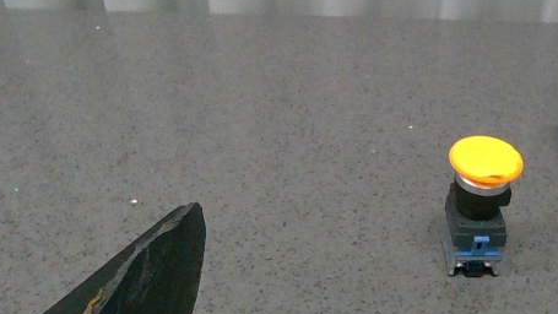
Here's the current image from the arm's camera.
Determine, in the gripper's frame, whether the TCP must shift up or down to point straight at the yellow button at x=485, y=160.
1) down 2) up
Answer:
1
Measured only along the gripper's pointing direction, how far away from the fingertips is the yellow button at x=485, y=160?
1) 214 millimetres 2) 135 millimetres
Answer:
2
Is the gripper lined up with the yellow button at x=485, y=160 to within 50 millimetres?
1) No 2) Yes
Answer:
1
